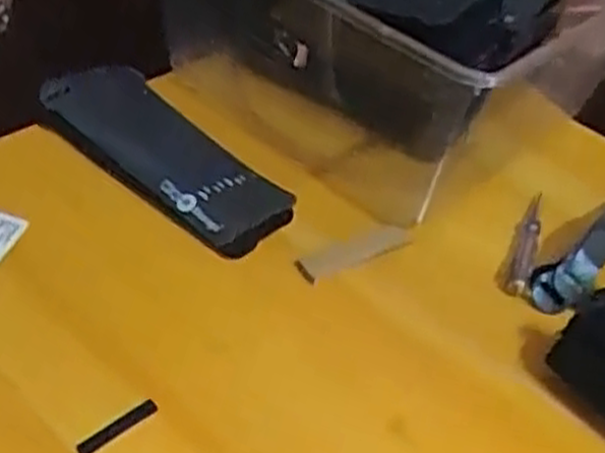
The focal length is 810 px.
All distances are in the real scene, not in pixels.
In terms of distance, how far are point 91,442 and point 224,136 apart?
0.265m

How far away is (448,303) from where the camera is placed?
522 mm

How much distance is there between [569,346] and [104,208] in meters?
0.310

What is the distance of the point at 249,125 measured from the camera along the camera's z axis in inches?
23.63

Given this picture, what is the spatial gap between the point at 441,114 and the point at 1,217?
312mm

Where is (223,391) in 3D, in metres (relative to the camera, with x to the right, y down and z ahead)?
(-0.043, 0.089, 0.439)

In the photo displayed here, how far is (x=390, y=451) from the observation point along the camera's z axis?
0.427 meters

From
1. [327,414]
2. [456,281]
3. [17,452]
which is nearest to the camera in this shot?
[17,452]

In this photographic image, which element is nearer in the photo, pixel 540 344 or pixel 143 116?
pixel 540 344

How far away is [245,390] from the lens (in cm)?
44.0

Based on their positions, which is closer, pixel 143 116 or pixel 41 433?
pixel 41 433

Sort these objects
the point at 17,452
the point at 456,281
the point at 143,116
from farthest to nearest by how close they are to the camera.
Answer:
the point at 143,116, the point at 456,281, the point at 17,452

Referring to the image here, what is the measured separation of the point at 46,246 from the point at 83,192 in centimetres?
5.5

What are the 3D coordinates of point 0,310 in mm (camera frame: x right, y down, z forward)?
(-171, 48, 455)

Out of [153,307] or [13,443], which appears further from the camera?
[153,307]

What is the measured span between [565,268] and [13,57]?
1.466 feet

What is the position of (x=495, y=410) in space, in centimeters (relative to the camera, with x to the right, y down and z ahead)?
(10.5, 10.0, 44.7)

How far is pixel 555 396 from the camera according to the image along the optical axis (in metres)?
0.467

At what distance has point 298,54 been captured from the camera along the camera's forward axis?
512 mm

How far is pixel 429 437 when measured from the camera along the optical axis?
433 mm

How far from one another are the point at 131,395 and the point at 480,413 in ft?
0.616

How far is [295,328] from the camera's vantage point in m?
0.478

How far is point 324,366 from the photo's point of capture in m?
0.456
